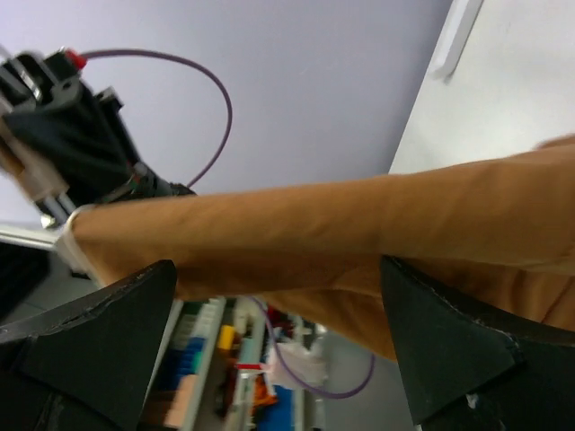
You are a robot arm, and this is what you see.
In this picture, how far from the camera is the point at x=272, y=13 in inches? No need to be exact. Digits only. 24
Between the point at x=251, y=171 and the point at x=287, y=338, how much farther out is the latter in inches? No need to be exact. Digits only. 68
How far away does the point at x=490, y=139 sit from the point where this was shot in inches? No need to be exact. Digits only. 15
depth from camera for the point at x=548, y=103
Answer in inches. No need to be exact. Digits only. 12
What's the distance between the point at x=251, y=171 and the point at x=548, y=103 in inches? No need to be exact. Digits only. 22
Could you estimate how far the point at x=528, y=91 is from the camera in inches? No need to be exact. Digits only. 13
